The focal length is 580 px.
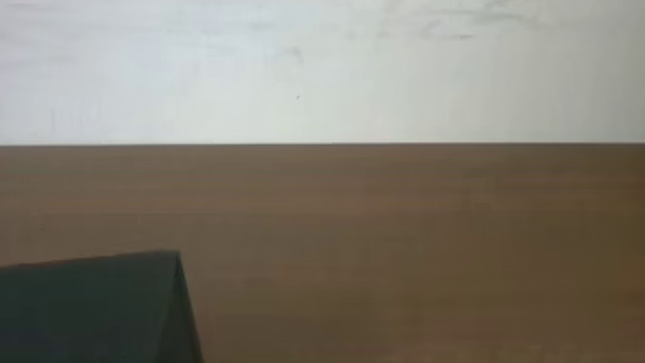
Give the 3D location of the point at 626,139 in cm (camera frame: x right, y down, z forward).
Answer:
(32.8, -4.6, 59.3)

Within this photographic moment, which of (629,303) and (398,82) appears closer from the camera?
(629,303)

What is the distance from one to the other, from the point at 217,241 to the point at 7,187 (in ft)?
0.789

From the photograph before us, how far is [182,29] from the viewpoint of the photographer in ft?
1.940

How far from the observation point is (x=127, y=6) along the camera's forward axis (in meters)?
0.586

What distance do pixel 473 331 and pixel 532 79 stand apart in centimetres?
32.1

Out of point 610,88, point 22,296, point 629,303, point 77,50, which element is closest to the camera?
point 22,296

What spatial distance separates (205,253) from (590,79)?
41.4cm

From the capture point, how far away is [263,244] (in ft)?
1.512

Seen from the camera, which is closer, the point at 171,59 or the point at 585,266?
the point at 585,266

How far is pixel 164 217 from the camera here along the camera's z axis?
508mm

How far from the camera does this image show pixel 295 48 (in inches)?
23.16

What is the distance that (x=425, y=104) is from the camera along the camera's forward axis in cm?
59.9

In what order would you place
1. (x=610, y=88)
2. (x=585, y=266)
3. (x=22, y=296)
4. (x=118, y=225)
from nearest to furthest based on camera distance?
(x=22, y=296), (x=585, y=266), (x=118, y=225), (x=610, y=88)

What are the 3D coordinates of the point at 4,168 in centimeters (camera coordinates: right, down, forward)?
(-31.8, -1.3, 61.7)

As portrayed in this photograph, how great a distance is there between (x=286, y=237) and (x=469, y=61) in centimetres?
26.5

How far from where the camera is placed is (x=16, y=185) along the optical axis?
1.894 ft

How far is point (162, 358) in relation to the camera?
0.807 feet

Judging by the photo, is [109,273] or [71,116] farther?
[71,116]

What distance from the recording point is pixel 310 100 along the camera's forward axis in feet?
2.007

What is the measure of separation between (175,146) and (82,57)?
0.406ft

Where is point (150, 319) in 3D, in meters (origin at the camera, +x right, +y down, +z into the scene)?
(-0.074, 0.060, 0.256)

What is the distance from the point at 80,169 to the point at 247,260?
0.255 metres
